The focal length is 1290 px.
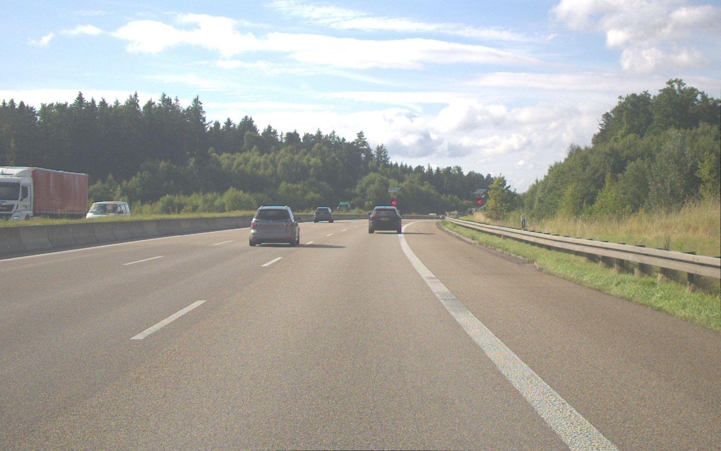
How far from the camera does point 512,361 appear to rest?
41.3 ft

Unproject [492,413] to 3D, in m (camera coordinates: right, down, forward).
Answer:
(0.99, 1.41, 9.47)

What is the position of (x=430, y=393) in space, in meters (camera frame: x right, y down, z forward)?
(0.59, 1.39, 10.46)

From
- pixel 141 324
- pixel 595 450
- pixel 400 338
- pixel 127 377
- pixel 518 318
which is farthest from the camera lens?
pixel 518 318

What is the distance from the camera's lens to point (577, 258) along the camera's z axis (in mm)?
32518

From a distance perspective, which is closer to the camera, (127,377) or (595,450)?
(595,450)

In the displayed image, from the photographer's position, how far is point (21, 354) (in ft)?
42.4

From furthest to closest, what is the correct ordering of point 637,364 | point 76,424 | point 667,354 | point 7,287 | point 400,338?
point 7,287 → point 400,338 → point 667,354 → point 637,364 → point 76,424

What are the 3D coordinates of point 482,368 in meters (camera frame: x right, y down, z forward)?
(1.17, 1.37, 12.08)

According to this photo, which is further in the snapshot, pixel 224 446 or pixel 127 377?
pixel 127 377

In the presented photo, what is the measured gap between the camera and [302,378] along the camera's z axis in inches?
442

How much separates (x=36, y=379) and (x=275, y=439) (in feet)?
11.6

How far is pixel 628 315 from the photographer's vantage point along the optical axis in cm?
1806

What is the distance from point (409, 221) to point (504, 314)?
56.3 meters

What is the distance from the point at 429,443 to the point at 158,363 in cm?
458

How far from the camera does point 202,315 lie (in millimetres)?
17459

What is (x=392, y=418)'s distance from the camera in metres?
9.08

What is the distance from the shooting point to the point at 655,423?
909 centimetres

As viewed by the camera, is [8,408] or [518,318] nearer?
[8,408]

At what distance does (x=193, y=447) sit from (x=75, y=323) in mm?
8751

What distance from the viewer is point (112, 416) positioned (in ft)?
30.1

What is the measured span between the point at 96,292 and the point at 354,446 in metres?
14.3

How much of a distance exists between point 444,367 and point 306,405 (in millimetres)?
2597
